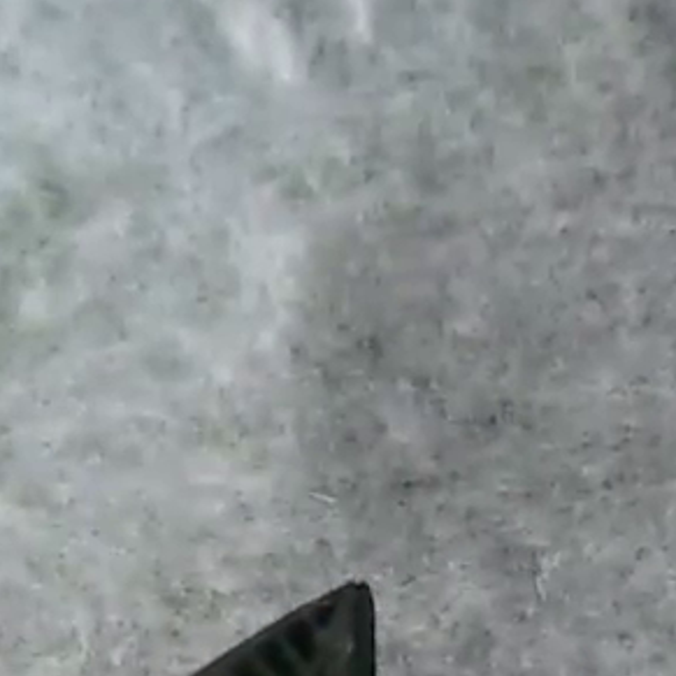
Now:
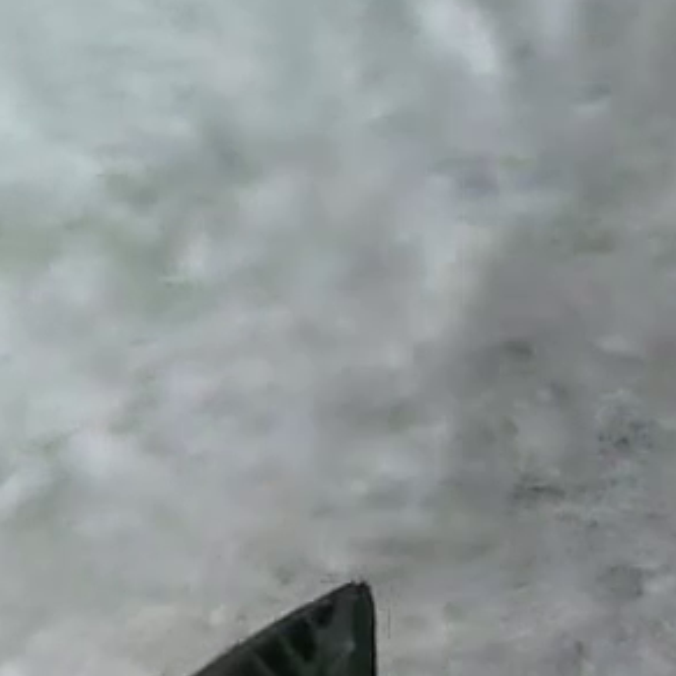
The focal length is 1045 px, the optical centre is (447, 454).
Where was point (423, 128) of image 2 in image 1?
[241, 143]
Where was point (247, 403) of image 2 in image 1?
[114, 436]
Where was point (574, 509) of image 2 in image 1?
[455, 497]
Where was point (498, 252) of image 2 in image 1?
[335, 252]
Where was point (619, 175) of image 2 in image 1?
[441, 159]
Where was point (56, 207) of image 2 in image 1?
out of view
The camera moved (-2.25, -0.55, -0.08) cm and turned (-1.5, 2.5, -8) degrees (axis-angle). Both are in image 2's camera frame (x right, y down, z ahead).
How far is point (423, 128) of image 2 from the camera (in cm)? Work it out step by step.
Same point in image 1: (241, 143)
Lens distortion: small
Without the rotation = (241, 143) rotated by (1.5, -2.5, 8) degrees = (240, 81)
Disparity in x = 240 - 423 = -183 px
Pixels from centre = 240 - 447 = -207 px
Depth = (focal length * move right - pixels from centre * move ahead) / disparity = (1045 * (-2.25) - (-207) * (-0.08)) / (-183) = (-2351.25 - 16.56) / (-183) = -2367.81 / (-183) = 12.9 cm
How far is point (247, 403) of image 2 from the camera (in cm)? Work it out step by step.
Same point in image 1: (114, 436)
Lens distortion: small
Without the rotation = (114, 436) rotated by (1.5, -2.5, 8) degrees = (70, 358)
Disparity in x = 70 - 247 = -177 px
Pixels from centre = 70 - 447 = -377 px
Depth = (focal length * move right - pixels from centre * move ahead) / disparity = (1045 * (-2.25) - (-377) * (-0.08)) / (-177) = (-2351.25 - 30.16) / (-177) = -2381.41 / (-177) = 13.5 cm
